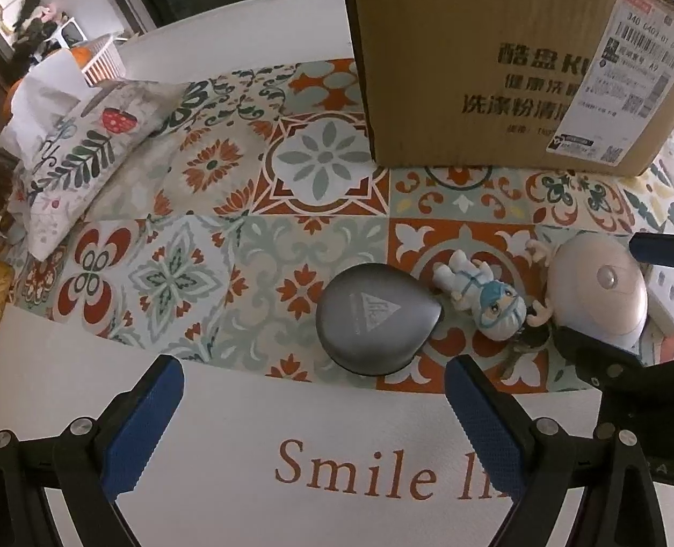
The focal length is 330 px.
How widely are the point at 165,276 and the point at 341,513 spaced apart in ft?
0.606

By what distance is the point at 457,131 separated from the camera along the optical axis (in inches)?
6.89

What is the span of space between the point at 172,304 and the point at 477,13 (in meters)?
0.239

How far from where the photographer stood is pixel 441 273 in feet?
0.542

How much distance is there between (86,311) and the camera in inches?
8.13

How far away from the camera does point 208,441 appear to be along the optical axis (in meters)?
0.159

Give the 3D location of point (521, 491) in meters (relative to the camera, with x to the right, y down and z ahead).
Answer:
(0.043, 0.050, 0.055)

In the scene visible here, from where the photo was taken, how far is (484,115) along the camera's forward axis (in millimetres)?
159

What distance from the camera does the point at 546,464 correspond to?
0.055 metres

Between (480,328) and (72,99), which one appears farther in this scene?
(72,99)

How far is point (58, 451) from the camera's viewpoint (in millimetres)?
50

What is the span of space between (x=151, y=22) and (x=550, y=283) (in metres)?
1.926

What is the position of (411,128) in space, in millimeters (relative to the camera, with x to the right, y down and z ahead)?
(45, -84, 176)

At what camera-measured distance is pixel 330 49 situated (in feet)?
0.964

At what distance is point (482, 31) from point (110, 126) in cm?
30.5

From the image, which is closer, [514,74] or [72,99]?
[514,74]

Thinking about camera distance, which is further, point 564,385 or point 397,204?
point 397,204

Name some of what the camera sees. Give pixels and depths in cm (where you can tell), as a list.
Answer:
- grey teardrop-shaped case (376,325): 14.5 cm
- floral tissue pouch (75,154): 21.7 cm
- open cardboard box (505,72): 13.0 cm
- small white-suited figurine (484,296): 14.7 cm
- round pinkish sensor light (598,289)
